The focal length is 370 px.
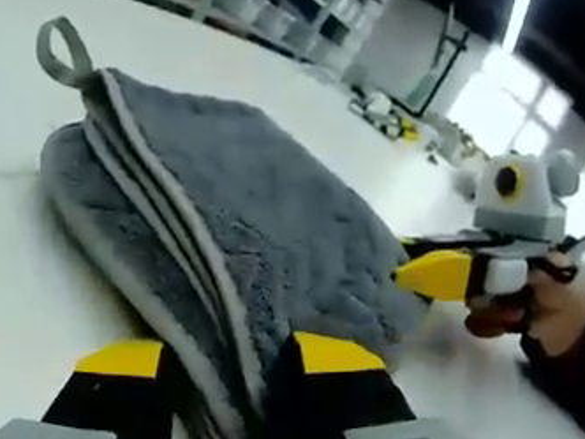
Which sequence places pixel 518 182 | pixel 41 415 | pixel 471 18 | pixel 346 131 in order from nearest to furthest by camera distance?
pixel 41 415, pixel 518 182, pixel 346 131, pixel 471 18

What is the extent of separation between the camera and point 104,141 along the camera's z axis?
5.03 inches

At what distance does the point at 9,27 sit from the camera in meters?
0.247

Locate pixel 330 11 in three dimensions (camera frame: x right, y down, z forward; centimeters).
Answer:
(44.2, -199.2, 324.7)

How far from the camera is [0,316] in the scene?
93 mm

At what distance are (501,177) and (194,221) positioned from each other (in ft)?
0.820

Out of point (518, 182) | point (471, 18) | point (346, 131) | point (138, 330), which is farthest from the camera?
point (471, 18)

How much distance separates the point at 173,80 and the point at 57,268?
31.8cm

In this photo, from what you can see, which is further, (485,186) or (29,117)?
(485,186)

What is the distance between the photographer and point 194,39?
25.85 inches

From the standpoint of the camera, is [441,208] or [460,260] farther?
[441,208]

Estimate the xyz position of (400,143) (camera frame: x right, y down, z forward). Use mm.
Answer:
(360, -236, 1175)

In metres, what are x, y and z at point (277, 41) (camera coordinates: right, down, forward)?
(-0.093, -1.580, 3.086)

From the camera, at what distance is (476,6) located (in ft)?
14.095

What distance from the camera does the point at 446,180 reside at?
112.3 cm

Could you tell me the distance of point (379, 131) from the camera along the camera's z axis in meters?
1.088

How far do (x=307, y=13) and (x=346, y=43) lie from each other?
0.830m

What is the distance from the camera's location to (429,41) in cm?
510.6

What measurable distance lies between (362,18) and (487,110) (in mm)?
2555

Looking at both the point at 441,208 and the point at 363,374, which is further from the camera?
the point at 441,208

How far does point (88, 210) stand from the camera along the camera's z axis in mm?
119

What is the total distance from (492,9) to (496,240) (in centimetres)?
550.1

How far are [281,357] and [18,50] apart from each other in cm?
30.9
